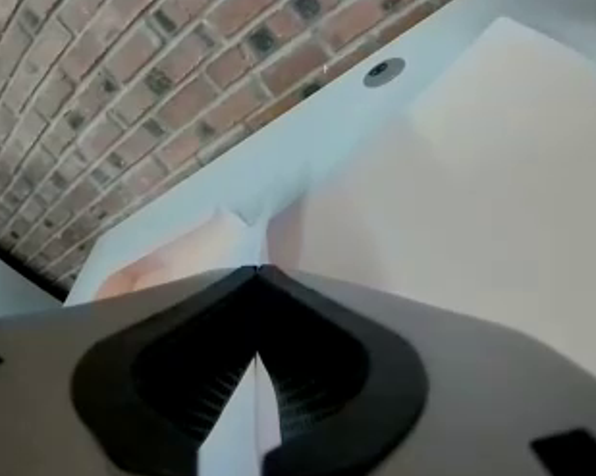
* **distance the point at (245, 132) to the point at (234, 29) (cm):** 18
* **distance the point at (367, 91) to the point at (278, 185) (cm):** 16
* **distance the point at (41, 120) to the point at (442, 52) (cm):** 69
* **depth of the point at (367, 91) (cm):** 33
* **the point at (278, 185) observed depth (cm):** 34
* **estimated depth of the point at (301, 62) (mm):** 383
